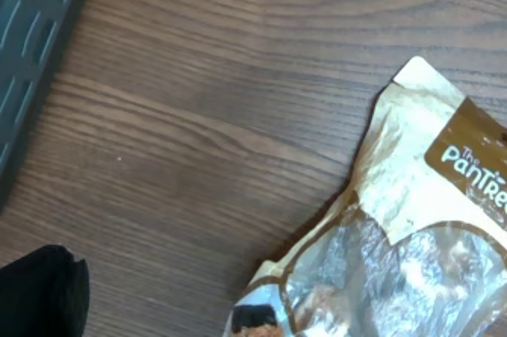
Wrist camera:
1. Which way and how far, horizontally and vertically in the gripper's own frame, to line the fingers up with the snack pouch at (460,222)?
right by 84 millimeters, down by 117 millimeters
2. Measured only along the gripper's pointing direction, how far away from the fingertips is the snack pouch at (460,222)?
about 155 millimeters
